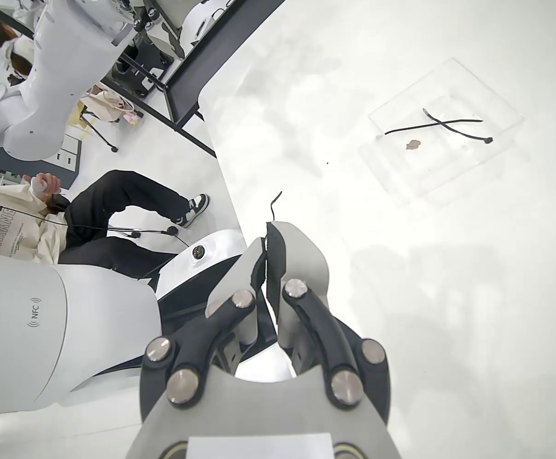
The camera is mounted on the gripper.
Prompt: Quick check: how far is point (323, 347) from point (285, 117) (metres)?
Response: 0.357 m

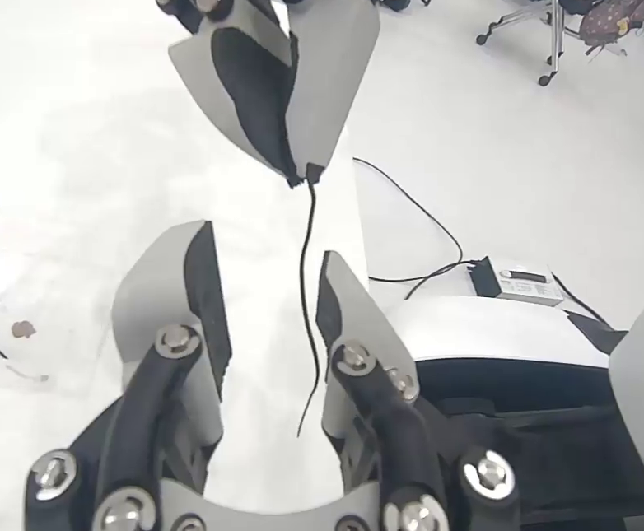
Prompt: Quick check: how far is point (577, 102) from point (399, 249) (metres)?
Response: 1.800 m

